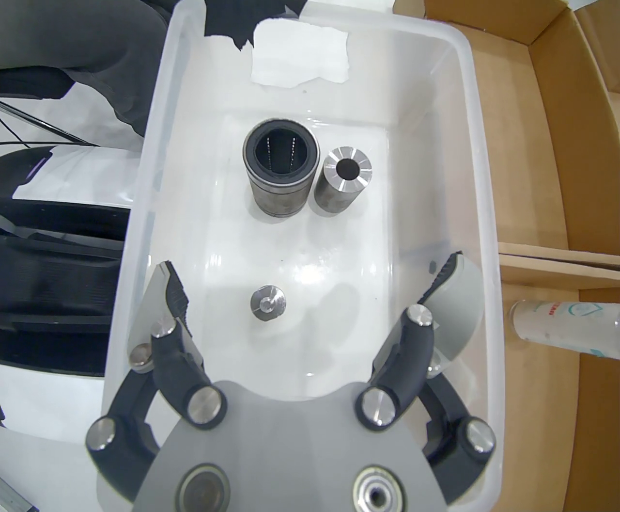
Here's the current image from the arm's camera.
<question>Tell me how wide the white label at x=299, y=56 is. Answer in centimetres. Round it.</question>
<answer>5 cm</answer>
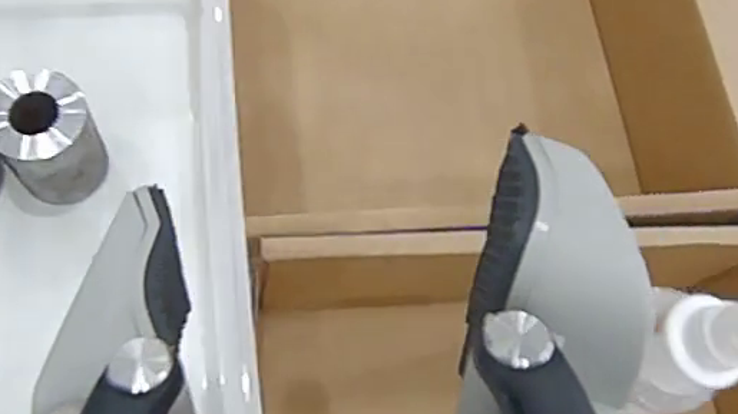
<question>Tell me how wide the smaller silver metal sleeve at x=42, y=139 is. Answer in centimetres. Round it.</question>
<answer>4 cm</answer>
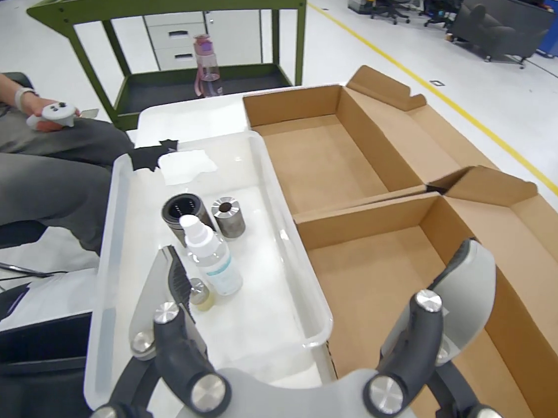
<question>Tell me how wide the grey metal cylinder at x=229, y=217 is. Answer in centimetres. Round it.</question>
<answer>4 cm</answer>
